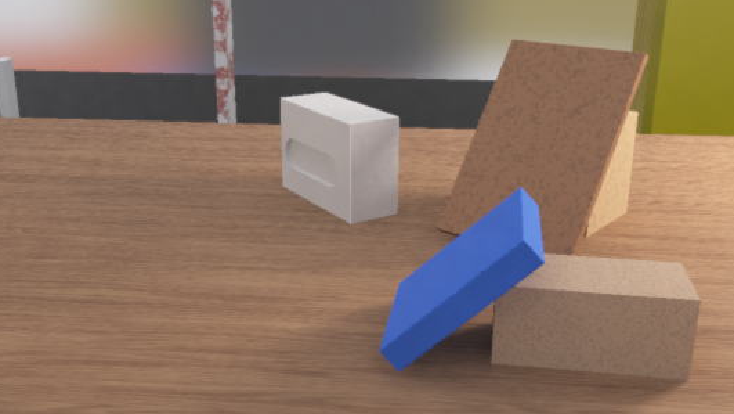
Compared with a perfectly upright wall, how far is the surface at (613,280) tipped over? ~90 deg
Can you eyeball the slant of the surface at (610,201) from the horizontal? ~90 deg
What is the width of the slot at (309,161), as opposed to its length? ~1 inch
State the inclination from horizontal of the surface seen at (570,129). ~54 deg
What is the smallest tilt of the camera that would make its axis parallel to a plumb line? ~71 deg
